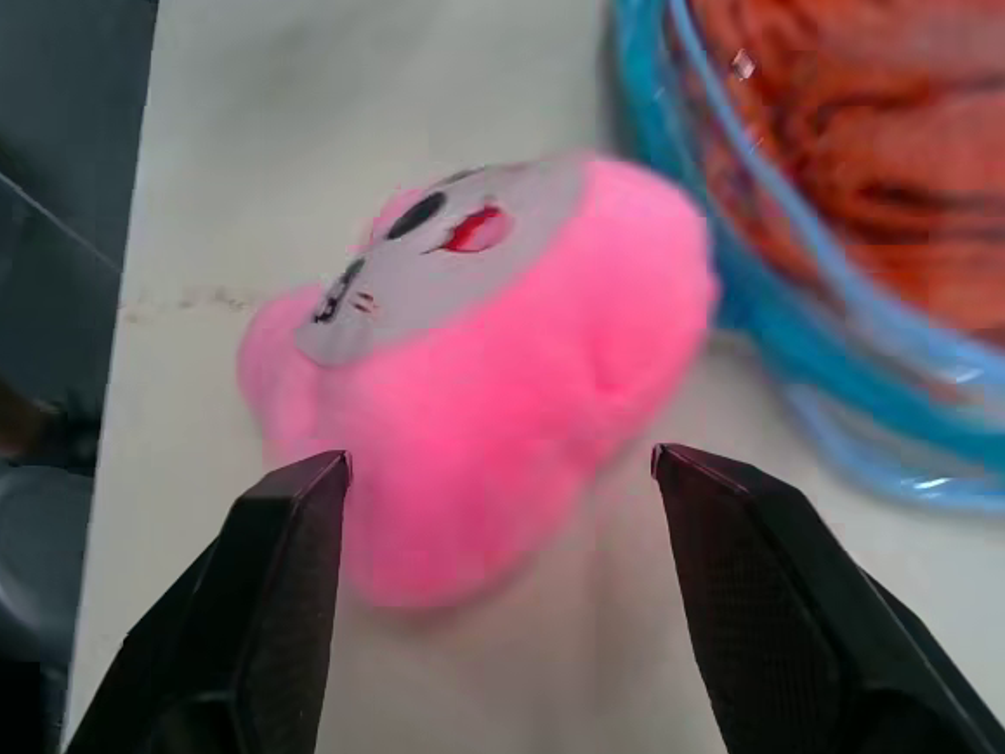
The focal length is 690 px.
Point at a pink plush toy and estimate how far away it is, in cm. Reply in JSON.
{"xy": [516, 317], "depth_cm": 11.0}
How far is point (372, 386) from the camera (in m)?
0.109
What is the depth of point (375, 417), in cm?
10.9
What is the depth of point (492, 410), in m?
0.110
